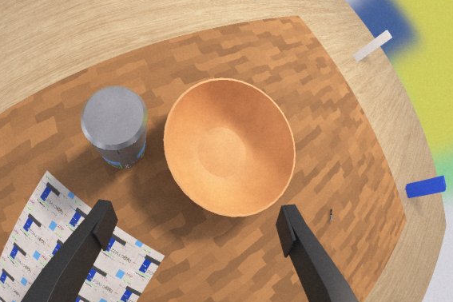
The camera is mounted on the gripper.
How far forward, along the gripper's axis, is the can from the tips of the jaws? Reply in plain English.
The can is 7.6 centimeters ahead.
What is the projected distance from the fingertips to the bowl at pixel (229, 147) along the approach direction? Reply in plain English.
It's 20.7 centimeters.
How far the fingers are from the sheet of paper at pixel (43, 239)? Reply in plain English.
That's about 26.3 centimeters.
Could you estimate how far the spot at pixel (212, 196) is from the camera? Reply in plain English.
Estimated at 28.8 centimeters.
Is the spot at pixel (264, 283) at a distance of less than 60 centimeters from the tips of the gripper fingers? Yes or no?
Yes.
For this image, determine the depth of the spot at pixel (199, 80). Reply in plain English.
The spot at pixel (199, 80) sits about 36.6 centimeters away.
distance left right from fingers to the bowl? Reply in plain English.
Best guess: 3.8 centimeters right.
